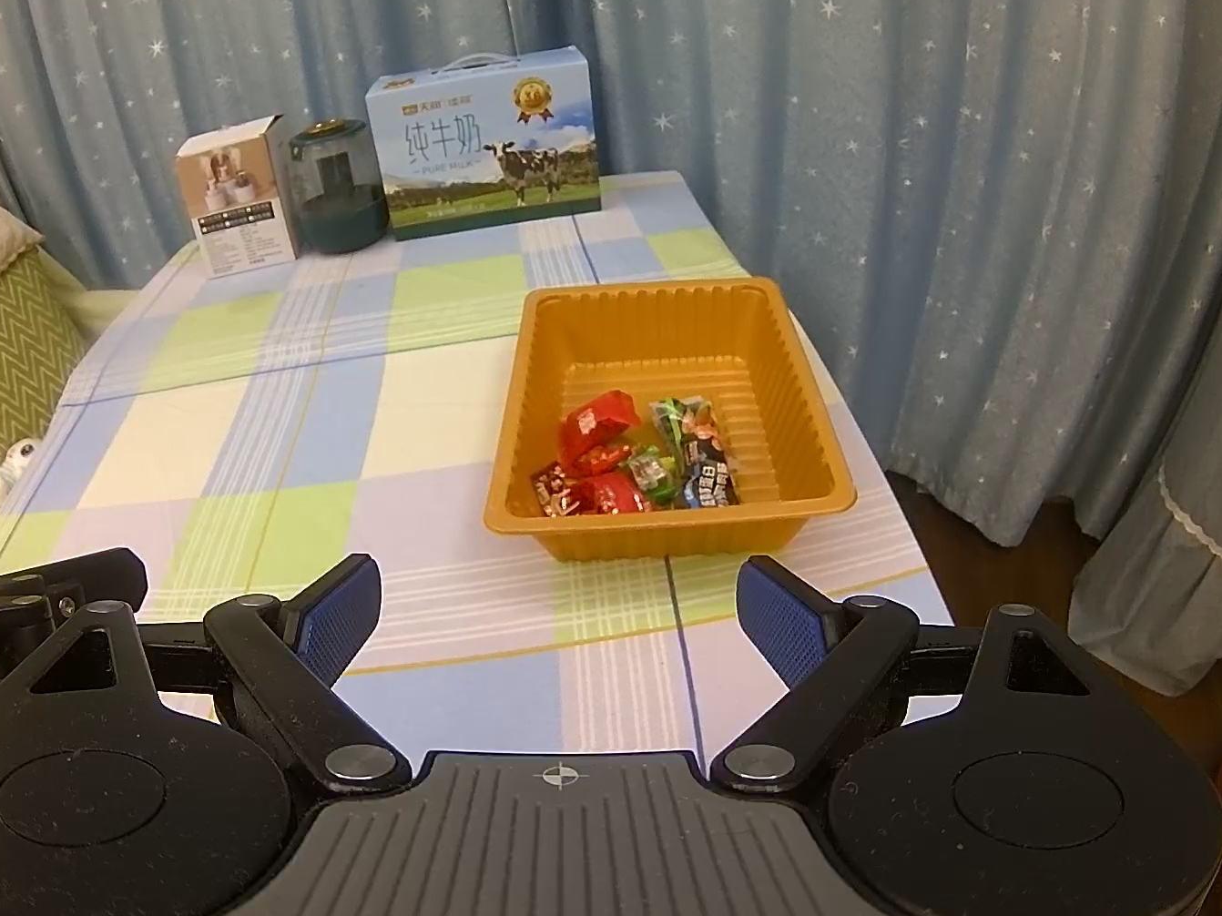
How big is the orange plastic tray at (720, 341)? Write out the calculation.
Physical size: about 21.8 cm
Edges: (502, 427), (826, 411)
Size in pixels = sqrt((826 - 502)^2 + (427 - 411)^2) = 324 px
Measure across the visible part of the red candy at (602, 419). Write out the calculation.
Physical size: about 6.4 cm
Edges: (559, 447), (632, 401)
Size in pixels = sqrt((632 - 559)^2 + (447 - 401)^2) = 86 px
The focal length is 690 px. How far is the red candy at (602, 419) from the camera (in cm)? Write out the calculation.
Distance = focal length * physical size / size in pixels = 690 * 6.4 / 86 = 51.3 cm
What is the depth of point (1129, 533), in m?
0.95
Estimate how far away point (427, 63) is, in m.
1.04
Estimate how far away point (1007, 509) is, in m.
1.19
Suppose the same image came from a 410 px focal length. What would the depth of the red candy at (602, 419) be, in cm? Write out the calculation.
Distance = focal length * physical size / size in pixels = 410 * 6.4 / 86 = 30.5 cm
